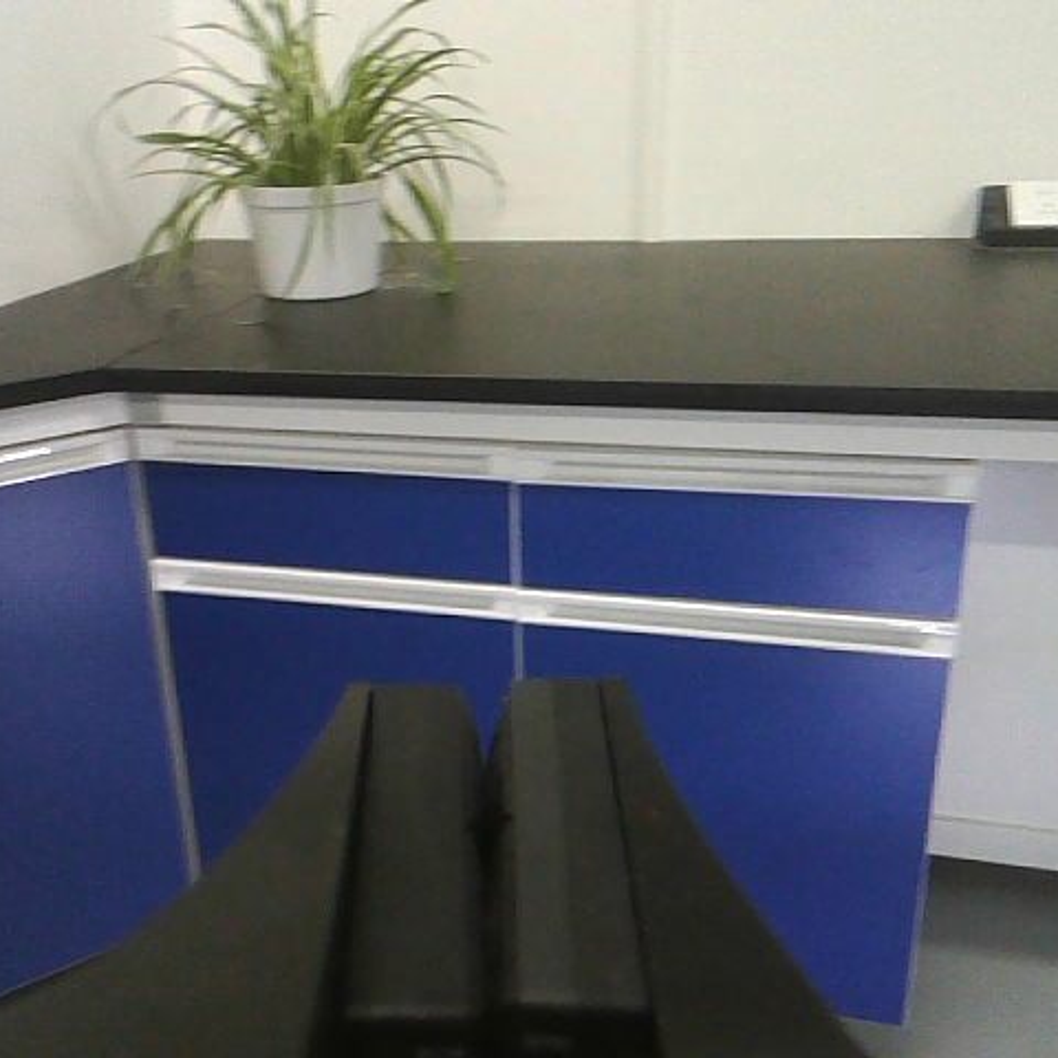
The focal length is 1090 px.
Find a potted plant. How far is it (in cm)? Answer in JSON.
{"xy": [338, 159], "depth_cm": 117.9}
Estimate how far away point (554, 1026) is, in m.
0.071
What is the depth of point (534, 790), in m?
0.093
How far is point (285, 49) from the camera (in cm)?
122.5
